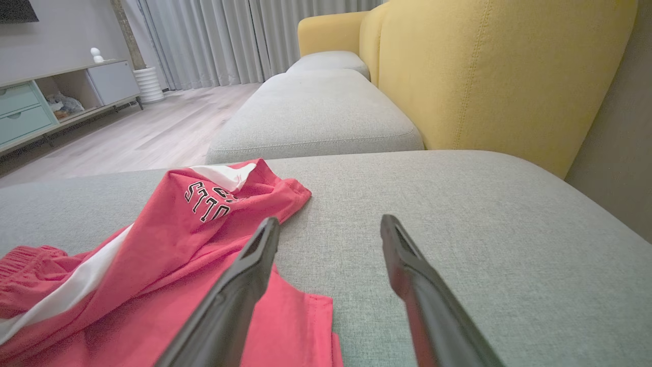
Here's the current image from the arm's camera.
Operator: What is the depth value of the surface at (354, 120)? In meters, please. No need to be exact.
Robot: Around 0.63 meters.
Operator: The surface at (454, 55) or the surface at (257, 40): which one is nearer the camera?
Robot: The surface at (454, 55).
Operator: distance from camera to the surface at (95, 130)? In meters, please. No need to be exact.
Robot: Around 2.08 meters.
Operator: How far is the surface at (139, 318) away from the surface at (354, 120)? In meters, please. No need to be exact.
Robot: Around 0.58 meters.
